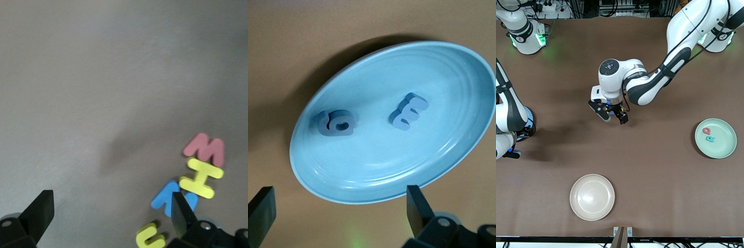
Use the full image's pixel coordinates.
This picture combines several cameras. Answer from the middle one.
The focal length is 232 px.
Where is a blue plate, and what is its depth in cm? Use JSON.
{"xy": [451, 80], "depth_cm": 20.9}
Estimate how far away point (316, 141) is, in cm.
20.8
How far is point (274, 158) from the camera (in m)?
0.22
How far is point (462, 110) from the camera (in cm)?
23.6
